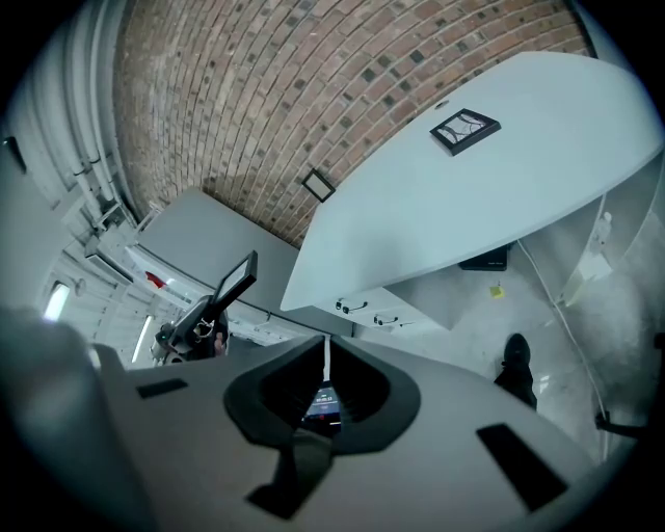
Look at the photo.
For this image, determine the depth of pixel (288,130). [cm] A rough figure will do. 55
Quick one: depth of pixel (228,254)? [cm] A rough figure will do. 80
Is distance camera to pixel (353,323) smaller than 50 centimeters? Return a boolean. false
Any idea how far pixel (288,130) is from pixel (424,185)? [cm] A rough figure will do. 63
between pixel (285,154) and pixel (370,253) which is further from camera pixel (285,154)
